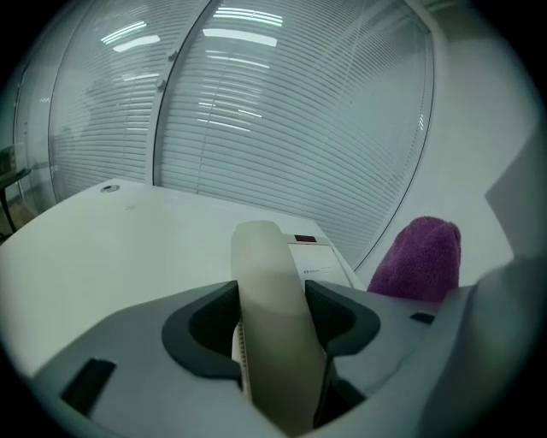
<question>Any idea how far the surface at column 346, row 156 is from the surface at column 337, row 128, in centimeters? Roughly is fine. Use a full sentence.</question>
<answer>The direct distance between the surface at column 346, row 156 and the surface at column 337, row 128 works out to 11 cm.</answer>
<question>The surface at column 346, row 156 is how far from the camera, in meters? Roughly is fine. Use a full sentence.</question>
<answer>Seen from the camera, the surface at column 346, row 156 lies at a depth of 0.42 m.</answer>
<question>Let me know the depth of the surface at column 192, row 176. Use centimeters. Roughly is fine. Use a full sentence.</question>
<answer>The camera sees the surface at column 192, row 176 at a depth of 39 cm.</answer>
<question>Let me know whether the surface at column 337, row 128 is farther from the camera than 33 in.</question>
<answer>No.</answer>
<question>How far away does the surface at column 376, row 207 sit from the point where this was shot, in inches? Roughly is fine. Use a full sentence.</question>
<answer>Measured from the camera, the surface at column 376, row 207 is 22 in away.</answer>
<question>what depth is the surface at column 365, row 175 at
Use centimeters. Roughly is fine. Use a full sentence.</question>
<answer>The surface at column 365, row 175 lies at roughly 46 cm from the camera.</answer>
